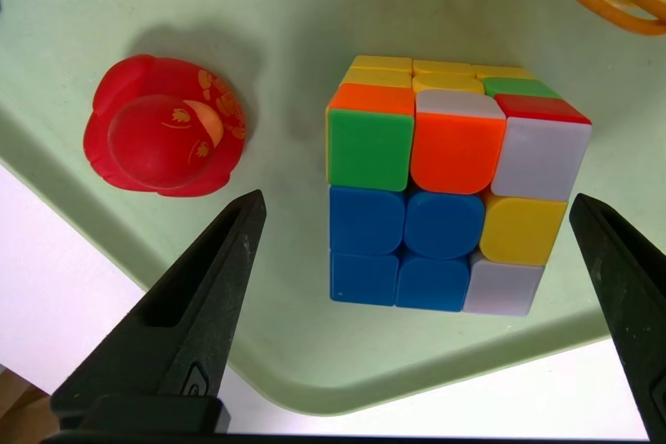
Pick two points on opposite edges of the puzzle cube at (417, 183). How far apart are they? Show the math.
Real span ≈ 5.4 cm
Opposite edges: (327, 175), (568, 197)
Apparent span = √((568 - 327)² + (197 - 175)²) = 242 px
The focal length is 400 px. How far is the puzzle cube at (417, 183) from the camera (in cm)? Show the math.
Depth = focal length · real span / apparent span = 400 · 5.4 / 242 = 8.9 cm
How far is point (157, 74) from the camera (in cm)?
11.5
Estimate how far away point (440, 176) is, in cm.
8.8
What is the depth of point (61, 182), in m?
0.154
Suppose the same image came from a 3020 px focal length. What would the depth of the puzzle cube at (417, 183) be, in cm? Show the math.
Depth = focal length · real span / apparent span = 3020 · 5.4 / 242 = 67.4 cm
